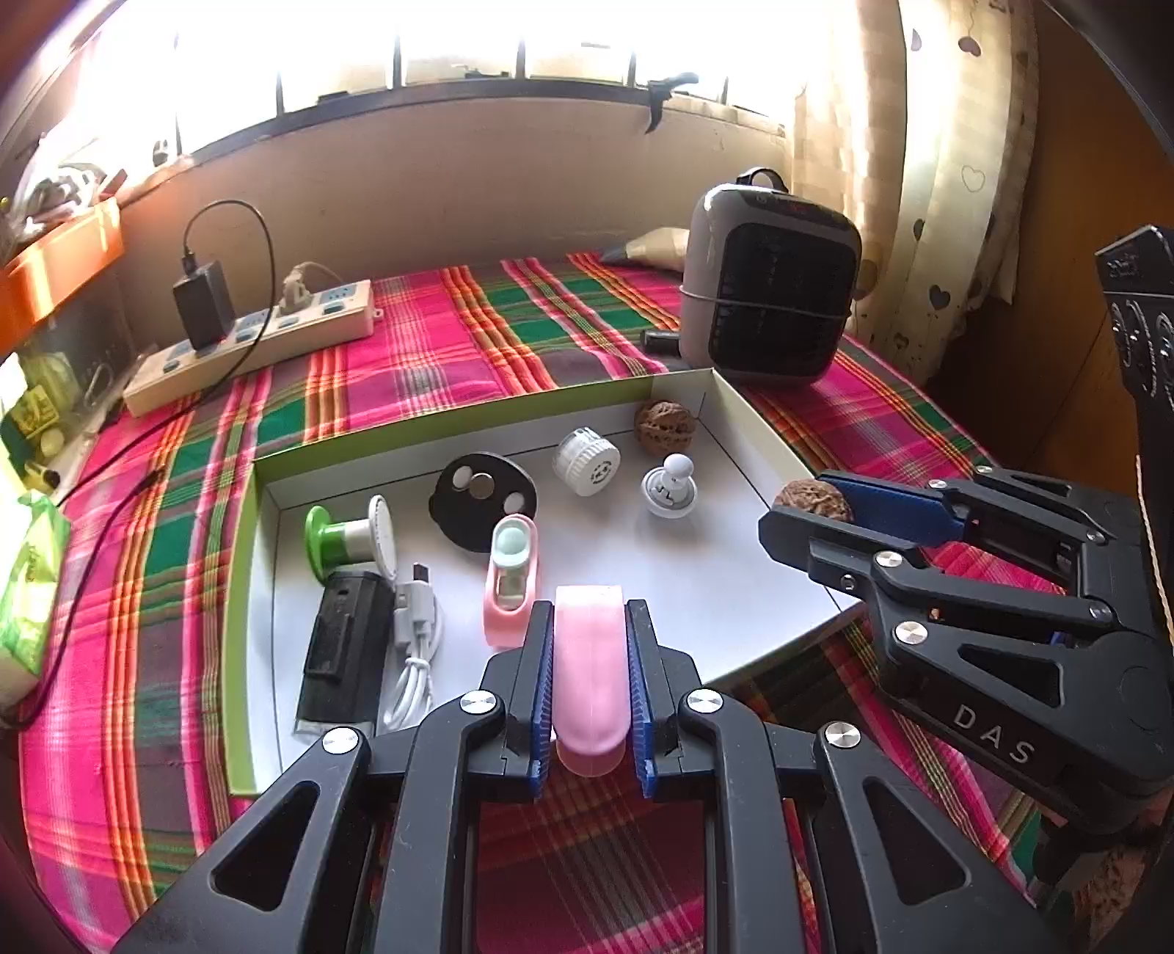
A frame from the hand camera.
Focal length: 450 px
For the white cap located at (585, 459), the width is 2.8 cm.
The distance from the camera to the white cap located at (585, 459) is 19.1 cm.
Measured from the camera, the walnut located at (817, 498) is 13.2 cm away.
